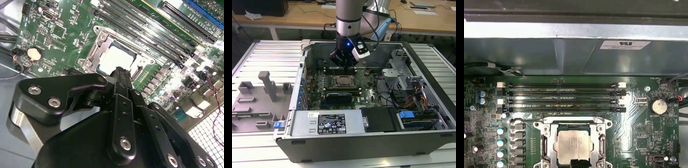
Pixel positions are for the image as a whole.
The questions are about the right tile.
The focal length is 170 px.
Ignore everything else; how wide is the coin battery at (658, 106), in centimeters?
2 centimeters.

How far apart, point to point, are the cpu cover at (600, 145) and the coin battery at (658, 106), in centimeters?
9 centimeters.

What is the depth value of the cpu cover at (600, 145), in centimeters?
22 centimeters.

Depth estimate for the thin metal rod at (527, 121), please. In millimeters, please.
220 millimeters.

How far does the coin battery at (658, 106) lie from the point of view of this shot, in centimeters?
22 centimeters.

